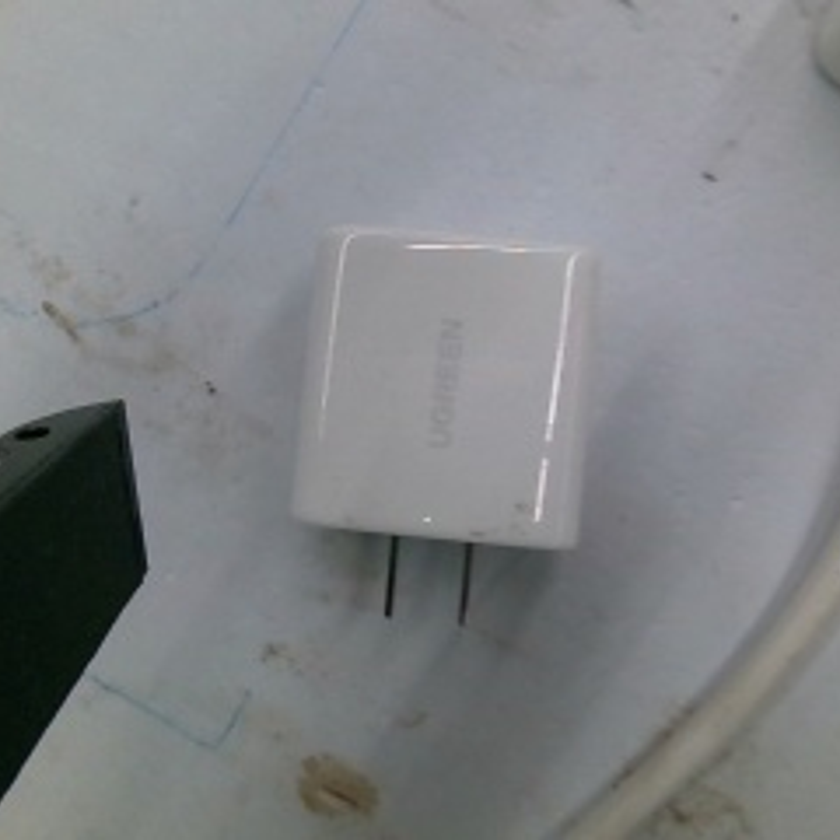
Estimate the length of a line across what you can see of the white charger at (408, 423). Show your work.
True size ≈ 4.6 cm
Endpoints: (301, 413), (584, 440)
Size in pixels = √((584 − 301)² + (440 − 413)²) = 284 px
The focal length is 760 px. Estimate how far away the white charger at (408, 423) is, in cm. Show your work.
Distance from the camera = focal length × true size / size in pixels = 760 × 4.6 / 284 = 12.3 cm
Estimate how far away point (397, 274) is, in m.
0.123
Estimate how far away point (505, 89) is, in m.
0.149
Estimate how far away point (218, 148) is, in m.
0.151
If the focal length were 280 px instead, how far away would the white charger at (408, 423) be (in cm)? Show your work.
Distance from the camera = focal length × true size / size in pixels = 280 × 4.6 / 284 = 4.5 cm
